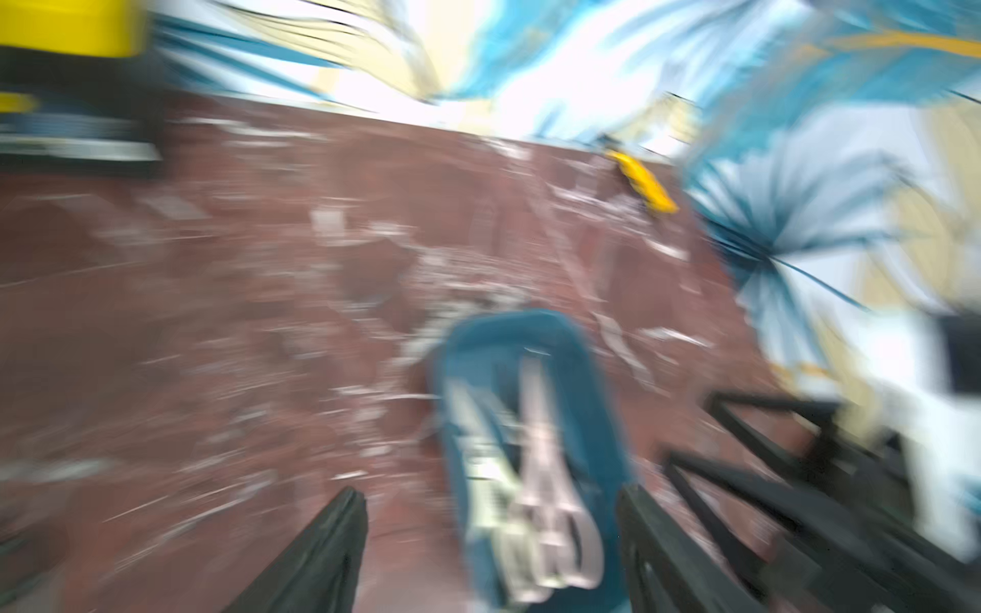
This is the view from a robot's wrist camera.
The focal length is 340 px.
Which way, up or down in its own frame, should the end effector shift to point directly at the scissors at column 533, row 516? Down
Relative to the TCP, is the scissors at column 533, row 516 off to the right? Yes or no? Yes
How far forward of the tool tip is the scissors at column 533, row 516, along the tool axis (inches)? Around 5.1 inches
